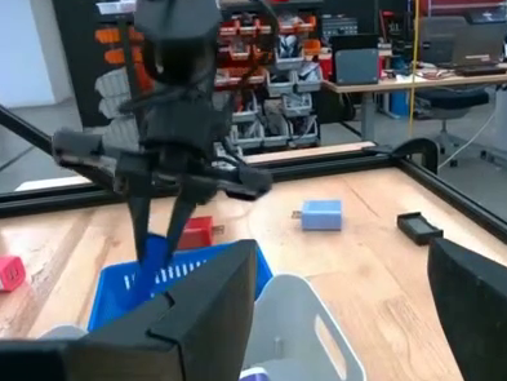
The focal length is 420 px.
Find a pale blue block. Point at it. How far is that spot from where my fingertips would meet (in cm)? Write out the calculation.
Where the fingertips would meet: pixel (341, 256), depth ≈ 10.9 cm
Pale blue block: pixel (323, 213), depth ≈ 55.2 cm
Forward = object depth - fingertip depth = 55.2 - 10.9 = 44.3 cm
Right of the fingertips ≈ 1.9 cm
Down from the fingertips ≈ 1.9 cm
Total distance = √(forward² + right² + down²) = √(44.3² + 1.9² + 1.9²) = 44.4 cm
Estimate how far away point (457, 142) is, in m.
3.357
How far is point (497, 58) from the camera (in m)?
2.705
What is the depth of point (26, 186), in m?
0.783
